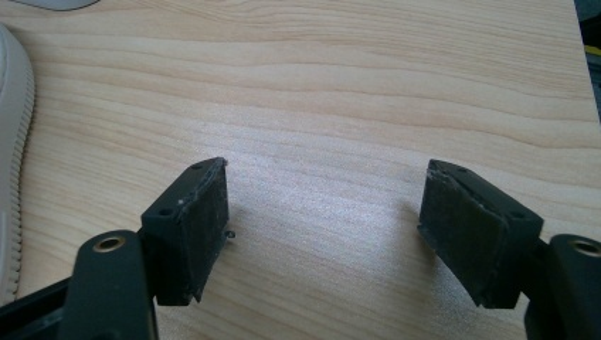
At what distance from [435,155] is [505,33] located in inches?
3.46

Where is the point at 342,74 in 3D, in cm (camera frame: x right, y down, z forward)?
(1.9, -4.4, 13.9)

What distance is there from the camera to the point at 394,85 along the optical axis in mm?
136

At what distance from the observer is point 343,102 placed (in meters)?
0.131

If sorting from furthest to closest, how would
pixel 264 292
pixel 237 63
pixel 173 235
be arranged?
pixel 237 63 → pixel 264 292 → pixel 173 235

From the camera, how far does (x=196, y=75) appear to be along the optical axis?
0.450ft

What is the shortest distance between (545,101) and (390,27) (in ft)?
0.253

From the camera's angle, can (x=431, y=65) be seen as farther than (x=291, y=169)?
Yes

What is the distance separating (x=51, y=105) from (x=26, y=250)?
2.46 inches

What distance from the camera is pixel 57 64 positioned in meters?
0.140

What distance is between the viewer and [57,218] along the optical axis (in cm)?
10.5

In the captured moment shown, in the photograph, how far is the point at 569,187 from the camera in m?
0.114

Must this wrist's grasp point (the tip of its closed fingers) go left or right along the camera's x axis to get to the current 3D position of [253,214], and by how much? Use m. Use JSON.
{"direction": "left", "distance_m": 0.025}

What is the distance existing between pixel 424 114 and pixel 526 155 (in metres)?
0.042

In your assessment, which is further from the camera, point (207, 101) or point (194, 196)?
point (207, 101)

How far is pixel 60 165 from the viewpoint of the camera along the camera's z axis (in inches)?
4.53

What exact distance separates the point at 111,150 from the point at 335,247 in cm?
9.2

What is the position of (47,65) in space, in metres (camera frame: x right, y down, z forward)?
(-0.115, -0.048, 0.140)

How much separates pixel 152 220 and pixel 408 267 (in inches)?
3.07

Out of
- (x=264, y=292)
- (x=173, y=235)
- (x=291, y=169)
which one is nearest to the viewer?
(x=173, y=235)

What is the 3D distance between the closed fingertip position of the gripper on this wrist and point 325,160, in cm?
1.3

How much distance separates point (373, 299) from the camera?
9.4 centimetres

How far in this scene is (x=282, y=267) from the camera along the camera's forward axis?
98 mm

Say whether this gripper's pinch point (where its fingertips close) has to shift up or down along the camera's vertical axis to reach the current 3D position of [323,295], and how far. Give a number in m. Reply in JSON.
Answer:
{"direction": "down", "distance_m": 0.030}

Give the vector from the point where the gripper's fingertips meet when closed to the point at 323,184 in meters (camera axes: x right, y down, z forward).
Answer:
(0.000, -0.003, 0.000)

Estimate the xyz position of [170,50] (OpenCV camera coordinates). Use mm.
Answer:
(-61, -57, 145)
